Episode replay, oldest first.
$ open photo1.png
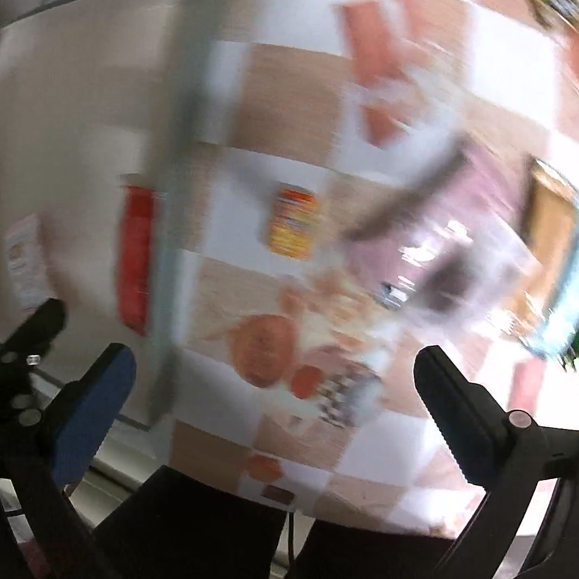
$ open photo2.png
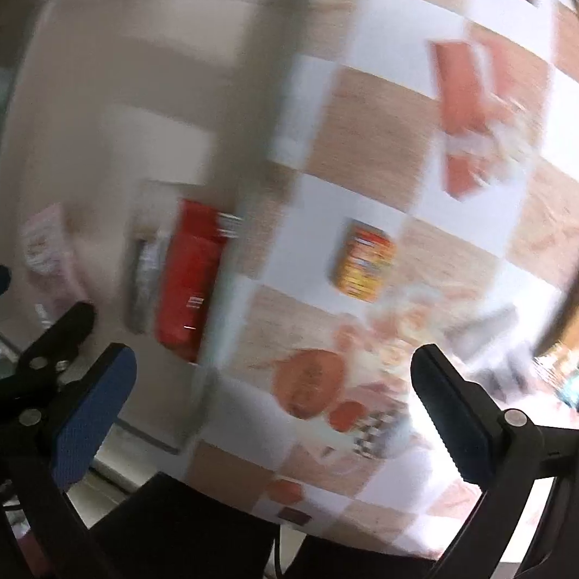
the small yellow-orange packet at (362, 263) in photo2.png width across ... 2.1 centimetres
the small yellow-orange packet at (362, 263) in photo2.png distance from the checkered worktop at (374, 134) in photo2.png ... 5.9 centimetres
